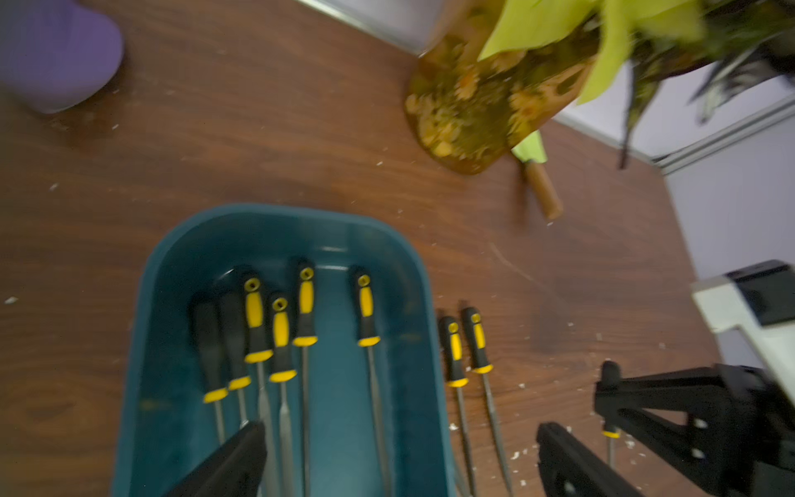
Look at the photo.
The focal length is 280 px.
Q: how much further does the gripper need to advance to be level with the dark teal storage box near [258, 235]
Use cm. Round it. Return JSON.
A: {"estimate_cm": 12}
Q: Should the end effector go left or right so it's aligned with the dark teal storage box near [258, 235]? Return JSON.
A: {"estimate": "left"}
